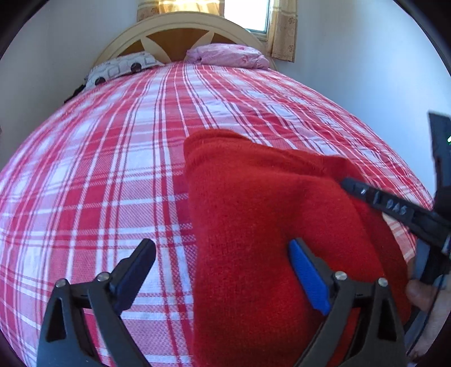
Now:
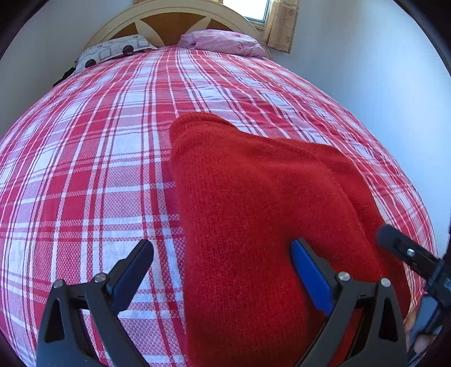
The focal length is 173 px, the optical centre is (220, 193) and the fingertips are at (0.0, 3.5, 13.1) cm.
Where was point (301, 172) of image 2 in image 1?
[309, 179]
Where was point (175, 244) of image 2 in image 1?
[186, 251]
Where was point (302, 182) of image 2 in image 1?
[309, 188]
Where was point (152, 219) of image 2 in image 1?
[164, 229]
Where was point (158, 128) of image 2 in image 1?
[169, 145]
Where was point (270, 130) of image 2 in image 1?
[276, 142]
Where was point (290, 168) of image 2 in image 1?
[299, 176]
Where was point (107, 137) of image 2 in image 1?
[120, 153]
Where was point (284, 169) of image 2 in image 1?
[293, 176]
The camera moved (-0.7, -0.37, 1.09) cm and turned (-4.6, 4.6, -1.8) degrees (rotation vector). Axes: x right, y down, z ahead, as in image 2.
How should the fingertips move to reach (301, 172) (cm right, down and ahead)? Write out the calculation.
In image 1: (309, 179)
Lens distortion: too large to triangulate
Depth by eye ≈ 14.4 cm
Right of the camera ≈ 7.3 cm
Down from the camera ≈ -1.9 cm
From the fingertips = (right, down, depth) - fingertips = (7.3, -1.9, 14.4) - (0.0, 3.5, 13.1) = (7.3, -5.4, 1.3) cm
Is that point where the fingertips would close? no
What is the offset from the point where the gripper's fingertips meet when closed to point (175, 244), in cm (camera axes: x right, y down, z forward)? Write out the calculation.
In image 1: (186, 251)
Lens distortion: small
With the camera's turn undone = (186, 251) rotated by (4.6, -4.6, 1.8) degrees = (171, 236)
Parallax in y = 236 - 244 = -8 px, too small to triangulate
Depth by eye ≈ 14.5 cm
Right of the camera ≈ -4.0 cm
Down from the camera ≈ 4.6 cm
From the fingertips = (right, down, depth) - fingertips = (-4.0, 4.6, 14.5) - (0.0, 3.5, 13.1) = (-4.0, 1.1, 1.4) cm
Is that point where the fingertips would close? maybe
